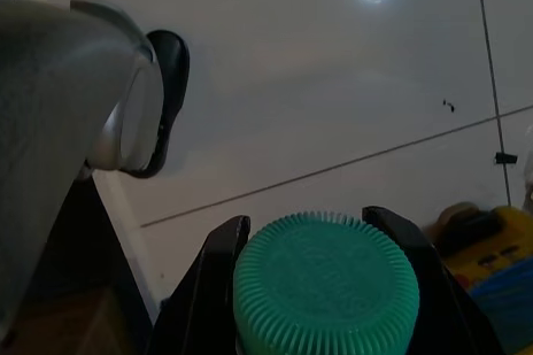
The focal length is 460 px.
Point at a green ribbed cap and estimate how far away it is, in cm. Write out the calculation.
Pixel: (326, 294)
Endpoints: (234, 311), (417, 311)
Span in pixels = 417 - 234 = 183 px
Real span ≈ 2.6 cm
Depth = focal length * real span / span in pixels = 460 * 2.6 / 183 = 6.5 cm
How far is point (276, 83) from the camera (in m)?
0.65
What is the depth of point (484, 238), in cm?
69.2
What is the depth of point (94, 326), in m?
0.63
